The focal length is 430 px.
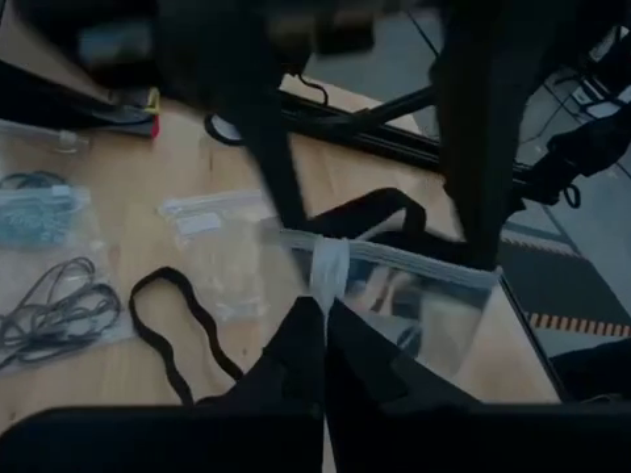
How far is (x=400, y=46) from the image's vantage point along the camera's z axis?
11.488 feet

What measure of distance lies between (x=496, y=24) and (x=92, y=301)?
1.098 ft

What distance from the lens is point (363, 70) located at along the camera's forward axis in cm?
283.9

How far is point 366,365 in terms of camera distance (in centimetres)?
7.1

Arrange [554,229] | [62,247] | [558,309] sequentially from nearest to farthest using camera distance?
[62,247] < [558,309] < [554,229]

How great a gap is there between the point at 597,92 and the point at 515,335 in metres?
4.866

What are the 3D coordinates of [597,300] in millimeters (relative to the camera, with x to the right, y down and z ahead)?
(1403, 319, 2214)

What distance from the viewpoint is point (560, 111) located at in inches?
153.42

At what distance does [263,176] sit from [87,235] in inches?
12.30

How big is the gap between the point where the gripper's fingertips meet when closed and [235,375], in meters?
0.269

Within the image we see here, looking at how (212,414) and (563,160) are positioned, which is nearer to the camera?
(212,414)

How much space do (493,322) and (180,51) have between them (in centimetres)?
53.9

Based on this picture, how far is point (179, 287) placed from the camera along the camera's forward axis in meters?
0.381

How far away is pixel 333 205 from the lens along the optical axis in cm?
56.3

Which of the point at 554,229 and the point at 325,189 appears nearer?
the point at 325,189

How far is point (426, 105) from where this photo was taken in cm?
63.8

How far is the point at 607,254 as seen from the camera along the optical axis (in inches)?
104.83

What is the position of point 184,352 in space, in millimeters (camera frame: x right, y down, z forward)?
(-109, 97, 345)

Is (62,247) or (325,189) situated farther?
(325,189)

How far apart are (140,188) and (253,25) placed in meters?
0.367

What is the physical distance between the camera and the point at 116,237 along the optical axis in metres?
0.384

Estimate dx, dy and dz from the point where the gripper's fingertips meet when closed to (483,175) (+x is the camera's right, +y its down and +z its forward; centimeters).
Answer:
(4.5, -3.7, 1.3)

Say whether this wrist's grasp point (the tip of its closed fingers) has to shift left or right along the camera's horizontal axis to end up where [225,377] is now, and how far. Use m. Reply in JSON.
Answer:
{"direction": "left", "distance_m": 0.077}

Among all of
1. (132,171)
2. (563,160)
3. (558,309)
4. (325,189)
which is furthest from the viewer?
(558,309)

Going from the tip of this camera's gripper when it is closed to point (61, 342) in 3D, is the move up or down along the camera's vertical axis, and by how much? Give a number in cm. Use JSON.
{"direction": "down", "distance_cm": 5.9}

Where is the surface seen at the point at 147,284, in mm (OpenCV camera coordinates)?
(-150, 43, 369)

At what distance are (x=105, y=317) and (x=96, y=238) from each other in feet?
0.265
